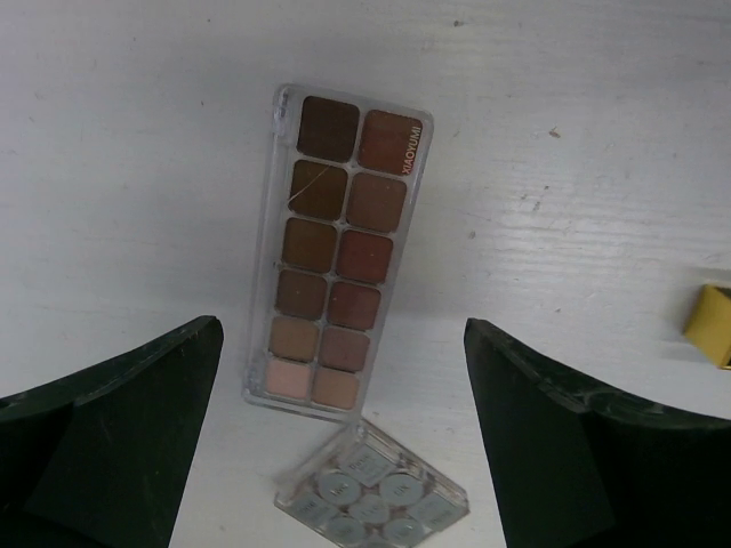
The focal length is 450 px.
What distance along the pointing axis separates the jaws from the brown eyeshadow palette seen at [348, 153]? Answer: Close to 5 centimetres.
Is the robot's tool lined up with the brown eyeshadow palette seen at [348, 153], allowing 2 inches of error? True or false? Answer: true
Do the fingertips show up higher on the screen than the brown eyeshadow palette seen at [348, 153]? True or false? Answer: False.
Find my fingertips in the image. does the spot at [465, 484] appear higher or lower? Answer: In the image, the spot at [465, 484] appears lower than the fingertips.
